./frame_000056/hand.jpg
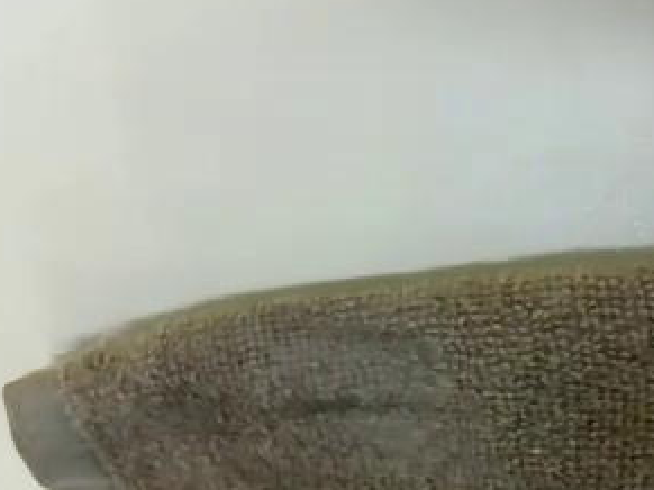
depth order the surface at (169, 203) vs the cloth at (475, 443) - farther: surface at (169, 203)
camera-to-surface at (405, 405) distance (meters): 0.13
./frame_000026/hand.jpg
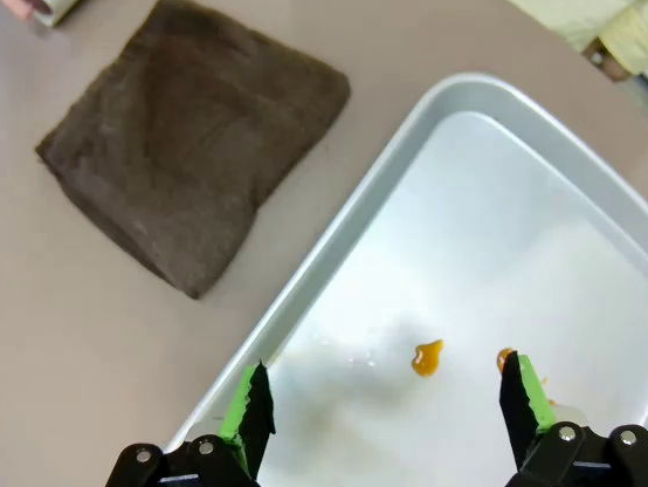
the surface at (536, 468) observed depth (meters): 0.07
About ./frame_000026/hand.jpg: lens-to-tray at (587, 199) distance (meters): 0.26
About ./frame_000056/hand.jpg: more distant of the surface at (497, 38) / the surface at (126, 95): surface at (126, 95)
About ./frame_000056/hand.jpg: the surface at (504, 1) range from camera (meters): 0.13
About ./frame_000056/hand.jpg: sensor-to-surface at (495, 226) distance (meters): 0.13
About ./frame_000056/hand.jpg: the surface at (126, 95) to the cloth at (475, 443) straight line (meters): 0.10
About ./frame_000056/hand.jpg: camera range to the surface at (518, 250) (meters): 0.13
